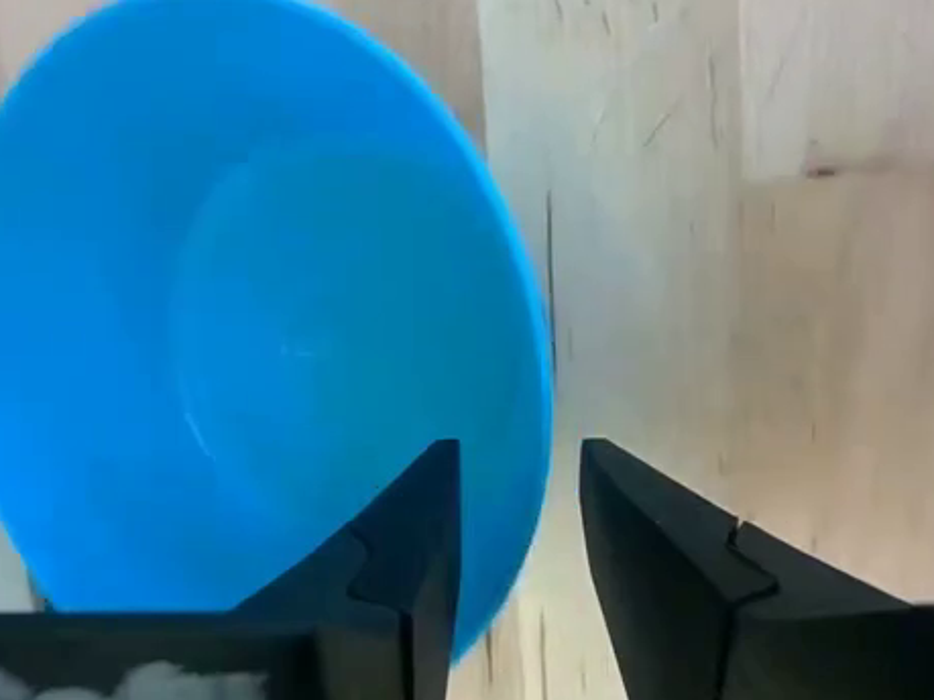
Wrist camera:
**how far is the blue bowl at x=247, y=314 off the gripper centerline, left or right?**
left: 5.9 centimeters

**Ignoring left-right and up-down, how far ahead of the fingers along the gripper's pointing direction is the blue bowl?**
4.1 centimeters

